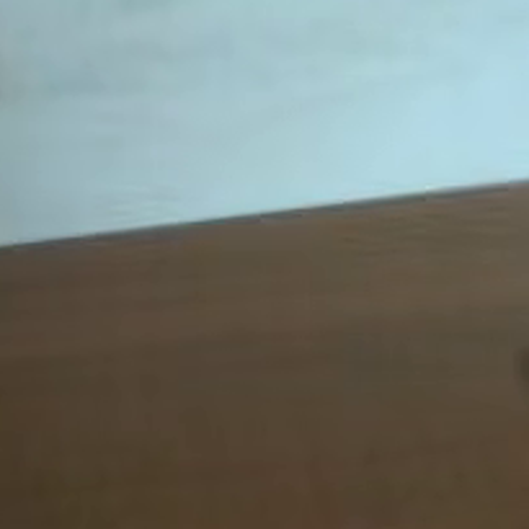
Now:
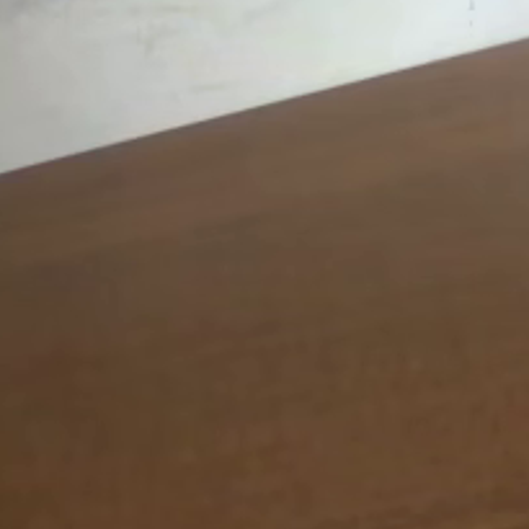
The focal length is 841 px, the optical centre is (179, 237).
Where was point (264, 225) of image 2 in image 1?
[211, 358]
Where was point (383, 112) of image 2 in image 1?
[332, 247]
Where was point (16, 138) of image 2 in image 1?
out of view
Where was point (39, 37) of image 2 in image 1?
[6, 129]
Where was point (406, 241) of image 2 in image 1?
[346, 397]
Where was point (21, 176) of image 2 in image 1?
out of view
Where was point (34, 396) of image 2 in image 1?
out of view
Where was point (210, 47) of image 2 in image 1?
[172, 160]
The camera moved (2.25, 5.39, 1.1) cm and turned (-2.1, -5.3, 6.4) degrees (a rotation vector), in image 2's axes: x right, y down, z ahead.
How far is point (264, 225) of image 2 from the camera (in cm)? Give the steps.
Match in image 1: (211, 358)
Lens distortion: small
With the camera's turn undone = (211, 358) rotated by (2.1, 5.3, -6.4) degrees = (301, 319)
Disparity in y = 319 - 225 = 94 px
Pixels from centre = 319 - 237 = 82 px
Depth = (focal length * move down - pixels from centre * move ahead) / disparity = (841 * 5.39 - 82 * 1.1) / 94 = (4532.99 - 90.2) / 94 = 4442.79 / 94 = 47.3 cm
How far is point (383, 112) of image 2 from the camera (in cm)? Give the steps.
Match in image 1: (332, 247)
Lens distortion: small
With the camera's turn undone = (332, 247) rotated by (2.1, 5.3, -6.4) degrees = (412, 194)
Disparity in y = 194 - 112 = 82 px
Pixels from centre = 194 - 237 = -43 px
Depth = (focal length * move down - pixels from centre * move ahead) / disparity = (841 * 5.39 - (-43) * 1.1) / 82 = (4532.99 - (-47.3)) / 82 = 4580.29 / 82 = 55.9 cm
